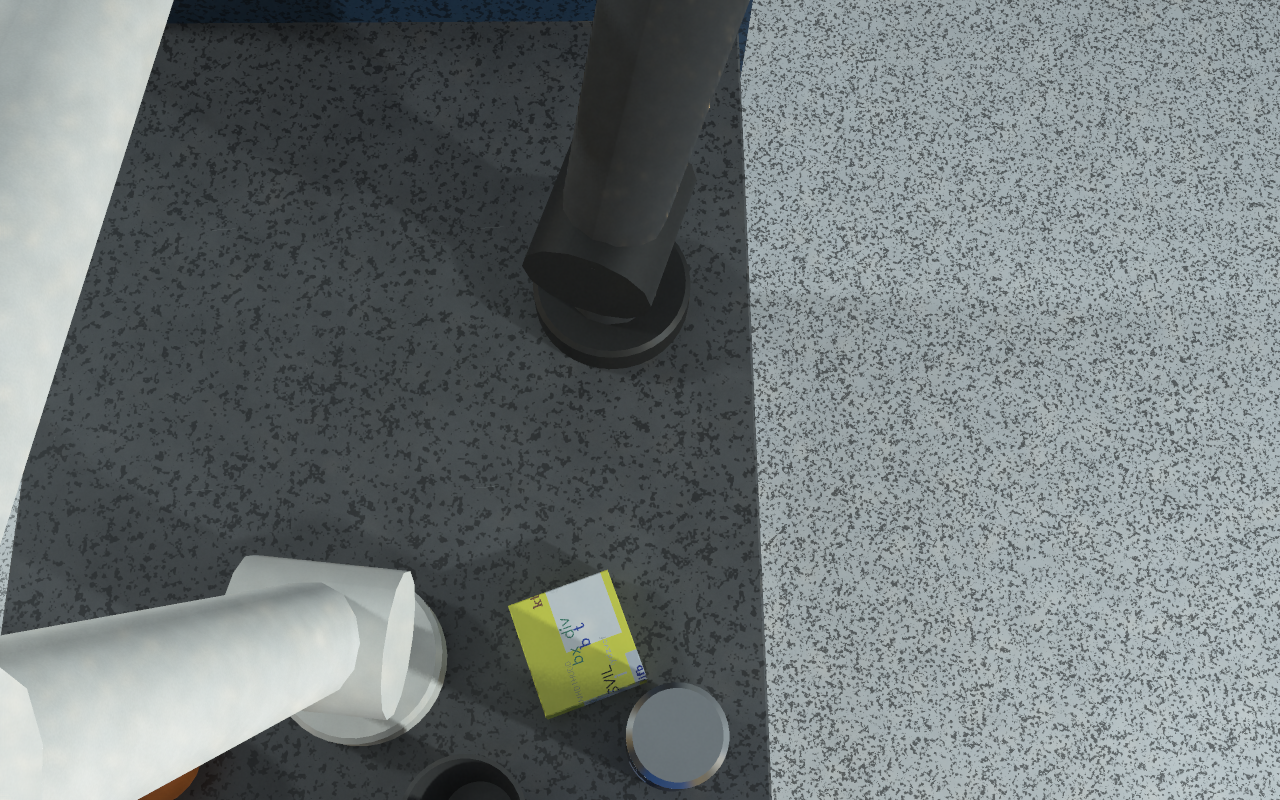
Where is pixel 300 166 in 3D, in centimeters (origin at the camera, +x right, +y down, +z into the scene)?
(-28.2, -19.4, 106.2)

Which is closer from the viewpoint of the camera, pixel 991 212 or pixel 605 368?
pixel 605 368

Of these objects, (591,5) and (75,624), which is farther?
(591,5)

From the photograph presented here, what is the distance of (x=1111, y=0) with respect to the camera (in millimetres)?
1887

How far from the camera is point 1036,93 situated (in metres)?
1.838

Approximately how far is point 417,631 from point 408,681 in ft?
0.116

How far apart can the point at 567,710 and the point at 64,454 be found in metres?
0.437

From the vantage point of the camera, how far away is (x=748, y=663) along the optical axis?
94.2cm

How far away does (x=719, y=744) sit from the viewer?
80.6 centimetres

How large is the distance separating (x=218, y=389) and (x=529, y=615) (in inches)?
12.19

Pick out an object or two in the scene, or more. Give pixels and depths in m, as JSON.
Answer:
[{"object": "box", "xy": [577, 644], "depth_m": 0.918}]

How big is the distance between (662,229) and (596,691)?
1.080ft

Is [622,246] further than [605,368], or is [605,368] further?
[605,368]

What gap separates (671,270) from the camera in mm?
999

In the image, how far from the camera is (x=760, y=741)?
92.5 cm

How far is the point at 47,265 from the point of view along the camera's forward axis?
40.0cm

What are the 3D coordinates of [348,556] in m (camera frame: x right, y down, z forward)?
(-0.220, 0.118, 0.963)

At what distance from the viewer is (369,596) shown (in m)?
0.766
